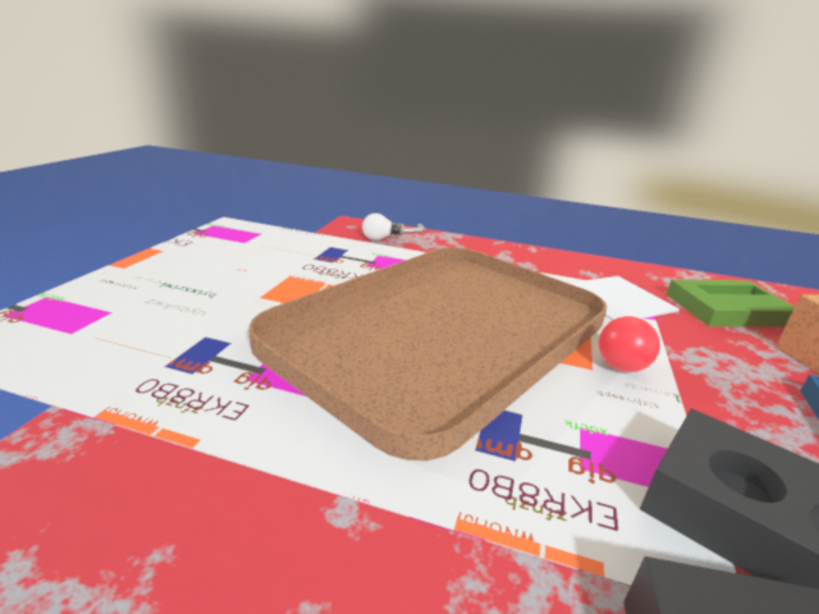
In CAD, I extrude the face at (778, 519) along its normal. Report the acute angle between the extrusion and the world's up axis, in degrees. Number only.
0
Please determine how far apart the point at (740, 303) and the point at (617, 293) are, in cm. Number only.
10.0
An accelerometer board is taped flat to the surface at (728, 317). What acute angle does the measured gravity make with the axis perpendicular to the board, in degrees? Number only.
89
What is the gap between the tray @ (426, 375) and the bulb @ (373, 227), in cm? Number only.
6.5
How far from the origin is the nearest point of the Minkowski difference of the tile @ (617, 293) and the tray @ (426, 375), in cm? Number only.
0.4
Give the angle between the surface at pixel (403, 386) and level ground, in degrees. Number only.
0
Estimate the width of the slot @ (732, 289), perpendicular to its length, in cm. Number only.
2.0
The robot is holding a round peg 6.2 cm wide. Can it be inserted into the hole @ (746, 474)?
No.
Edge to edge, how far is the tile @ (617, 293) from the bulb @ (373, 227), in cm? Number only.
18.2
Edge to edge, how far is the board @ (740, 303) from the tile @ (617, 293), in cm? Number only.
1.1
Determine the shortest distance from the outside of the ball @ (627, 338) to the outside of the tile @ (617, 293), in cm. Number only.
5.4
